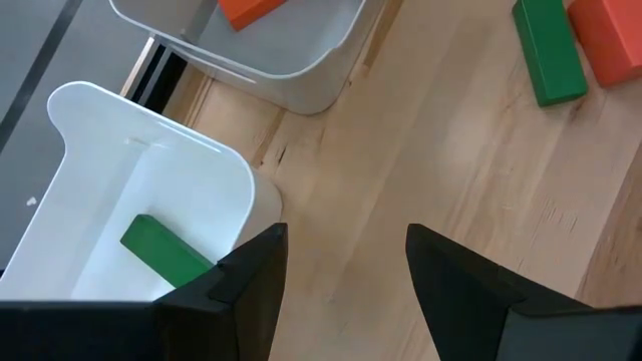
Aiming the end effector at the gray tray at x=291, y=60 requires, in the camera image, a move up.
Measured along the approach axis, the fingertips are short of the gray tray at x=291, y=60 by 163 mm.
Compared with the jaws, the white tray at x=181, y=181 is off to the left.
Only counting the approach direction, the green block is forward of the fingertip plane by 98 mm.
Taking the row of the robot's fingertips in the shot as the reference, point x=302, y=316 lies below it.
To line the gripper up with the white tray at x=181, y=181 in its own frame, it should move 118 mm to the left and 26 mm down.
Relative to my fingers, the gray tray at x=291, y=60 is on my left.
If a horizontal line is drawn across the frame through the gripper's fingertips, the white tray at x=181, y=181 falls above it.
